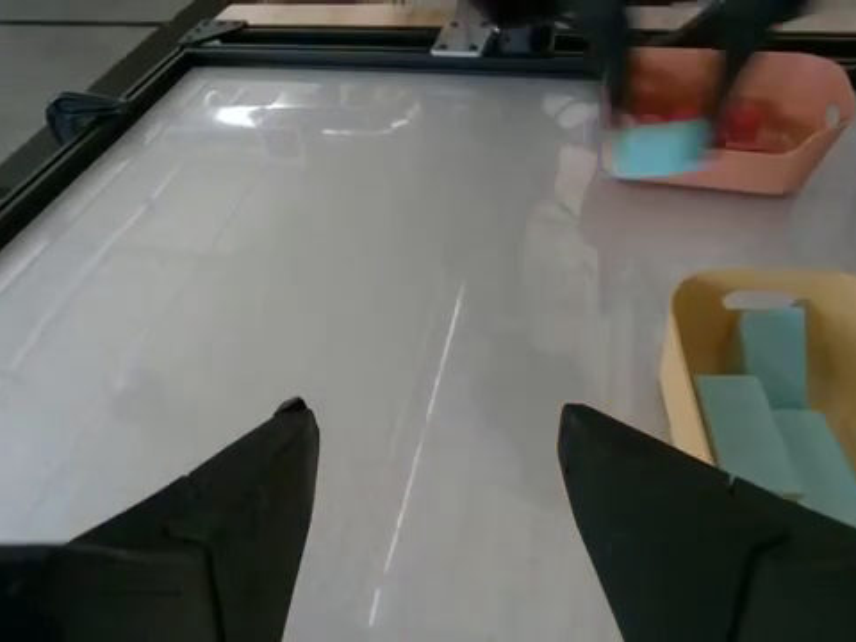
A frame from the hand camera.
<question>The orange bin at (794, 81) and the blue block at (773, 339): which is further from the camera?</question>
<answer>the orange bin</answer>
<question>Longest side of the blue block at (773, 339) — how long? A rough figure will do.</question>
<answer>approximately 47 millimeters</answer>
<question>Straight-line distance, the orange bin at (794, 81) to the blue block at (773, 339)? A rough figure will do.</question>
<answer>approximately 253 millimeters</answer>
